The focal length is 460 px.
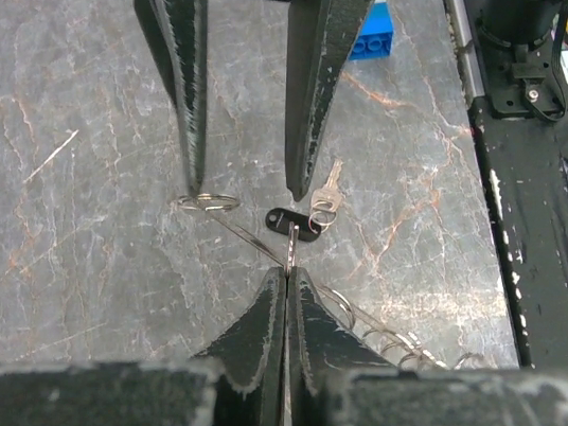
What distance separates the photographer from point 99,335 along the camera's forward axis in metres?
0.361

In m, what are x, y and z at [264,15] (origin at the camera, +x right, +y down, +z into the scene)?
(-0.021, -0.208, 0.485)

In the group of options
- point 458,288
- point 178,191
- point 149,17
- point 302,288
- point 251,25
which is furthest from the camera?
point 251,25

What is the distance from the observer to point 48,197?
41.7cm

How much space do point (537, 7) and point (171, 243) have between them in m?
0.365

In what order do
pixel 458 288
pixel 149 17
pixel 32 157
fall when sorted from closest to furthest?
pixel 149 17
pixel 458 288
pixel 32 157

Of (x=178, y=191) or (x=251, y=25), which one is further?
(x=251, y=25)

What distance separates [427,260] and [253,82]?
0.236 m

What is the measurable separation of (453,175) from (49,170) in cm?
36.5

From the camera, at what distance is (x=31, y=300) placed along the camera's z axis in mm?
378

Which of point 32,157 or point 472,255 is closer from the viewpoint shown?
point 472,255

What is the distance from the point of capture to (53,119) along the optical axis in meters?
0.453

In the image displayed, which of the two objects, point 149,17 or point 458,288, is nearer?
point 149,17

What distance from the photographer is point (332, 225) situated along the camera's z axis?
1.249ft

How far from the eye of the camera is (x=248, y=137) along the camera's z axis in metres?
0.423

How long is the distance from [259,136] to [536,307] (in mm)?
270

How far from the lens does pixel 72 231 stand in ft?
1.314

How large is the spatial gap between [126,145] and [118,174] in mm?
30

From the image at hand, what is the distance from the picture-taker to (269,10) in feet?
1.599

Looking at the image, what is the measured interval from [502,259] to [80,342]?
34.0 cm

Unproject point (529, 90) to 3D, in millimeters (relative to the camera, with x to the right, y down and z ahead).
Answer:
(217, -108, 401)

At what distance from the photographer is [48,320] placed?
1.213 feet

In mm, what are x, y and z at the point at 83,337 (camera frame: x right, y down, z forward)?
(-158, 98, 361)
